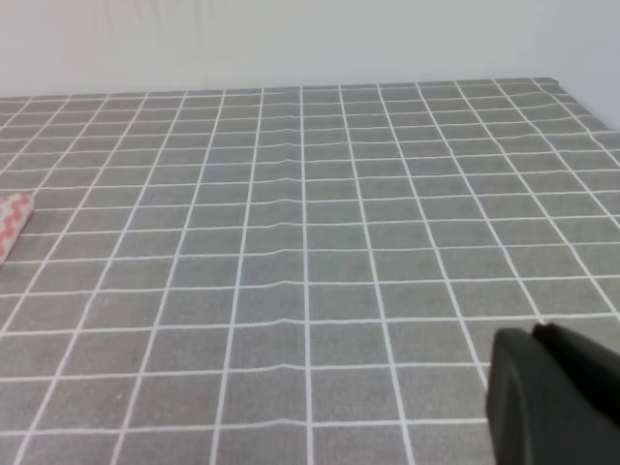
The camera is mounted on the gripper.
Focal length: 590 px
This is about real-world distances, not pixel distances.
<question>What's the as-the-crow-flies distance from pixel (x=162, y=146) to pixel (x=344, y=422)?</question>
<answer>The distance is about 14.7 in.</answer>
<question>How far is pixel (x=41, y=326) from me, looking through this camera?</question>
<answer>Somewhere near 14.4 in.</answer>
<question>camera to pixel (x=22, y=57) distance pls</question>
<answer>About 27.1 in.</answer>
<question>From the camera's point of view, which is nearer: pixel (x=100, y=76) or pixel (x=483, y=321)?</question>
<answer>The nearer one is pixel (x=483, y=321).</answer>
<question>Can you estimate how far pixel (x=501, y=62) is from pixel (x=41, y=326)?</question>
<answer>Close to 23.5 in.</answer>
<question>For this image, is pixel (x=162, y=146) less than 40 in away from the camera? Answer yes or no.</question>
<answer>Yes</answer>
